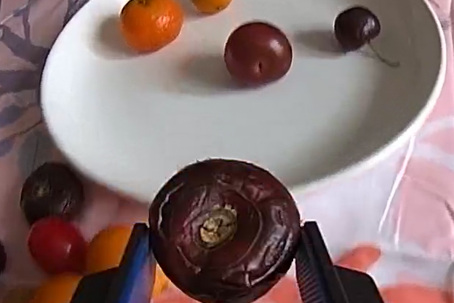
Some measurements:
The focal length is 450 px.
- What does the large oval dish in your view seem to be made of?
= It looks like glazed ceramic, though it could be smooth plastic.
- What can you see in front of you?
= Various round fruits, a white plate, patterned cloth
- 60 millimeters wide hole, the dark red plum at (258, 54) pass or not
Write 1 for yes and 0 for no.
= 1
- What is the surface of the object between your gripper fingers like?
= Wrinkled and slightly shiny
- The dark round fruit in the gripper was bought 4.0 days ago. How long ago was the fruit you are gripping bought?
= It was bought 4.0 days ago.
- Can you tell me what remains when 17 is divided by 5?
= A remainder of 2
